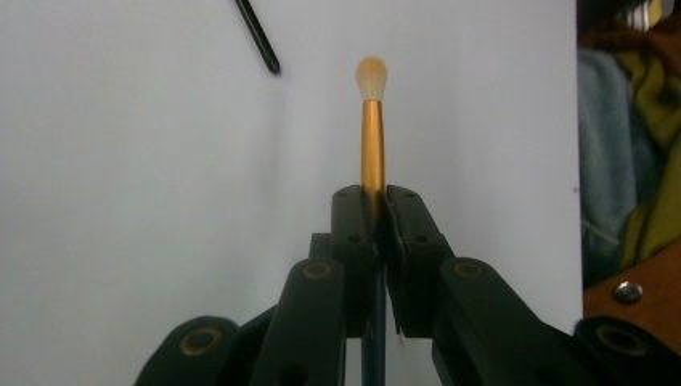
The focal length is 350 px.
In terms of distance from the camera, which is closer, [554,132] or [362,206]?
[362,206]

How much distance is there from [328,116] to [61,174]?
4.28 inches

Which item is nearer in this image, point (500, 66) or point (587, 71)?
point (500, 66)

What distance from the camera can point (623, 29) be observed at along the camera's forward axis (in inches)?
12.35

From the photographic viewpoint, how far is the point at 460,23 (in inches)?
7.21

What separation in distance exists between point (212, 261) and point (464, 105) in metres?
0.136

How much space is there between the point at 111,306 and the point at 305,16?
0.149m

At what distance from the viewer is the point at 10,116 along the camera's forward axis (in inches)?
5.33

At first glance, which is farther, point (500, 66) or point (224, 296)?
point (500, 66)

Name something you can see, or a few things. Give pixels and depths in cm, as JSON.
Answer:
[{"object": "brush", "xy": [370, 134], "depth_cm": 9.0}]

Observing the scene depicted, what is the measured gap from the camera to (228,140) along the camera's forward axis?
148mm

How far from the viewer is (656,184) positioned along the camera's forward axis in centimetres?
22.5

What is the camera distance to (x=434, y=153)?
6.42 inches

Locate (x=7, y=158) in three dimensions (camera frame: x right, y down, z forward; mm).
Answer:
(-127, -13, 132)

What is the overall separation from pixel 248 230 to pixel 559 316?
14.2 centimetres

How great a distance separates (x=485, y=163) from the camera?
16.6 cm

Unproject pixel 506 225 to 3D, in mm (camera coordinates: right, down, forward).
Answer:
(77, 15, 161)

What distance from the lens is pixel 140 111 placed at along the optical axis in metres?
0.144
